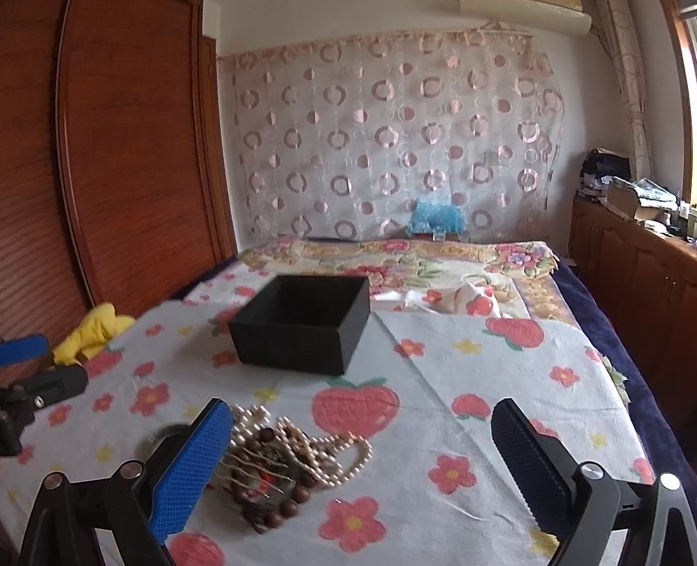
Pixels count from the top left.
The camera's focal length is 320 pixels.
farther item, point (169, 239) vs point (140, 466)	point (169, 239)
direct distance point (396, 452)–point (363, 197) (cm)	205.6
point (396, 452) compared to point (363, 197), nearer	point (396, 452)
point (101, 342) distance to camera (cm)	55.5
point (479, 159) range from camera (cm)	186.7
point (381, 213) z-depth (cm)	217.0
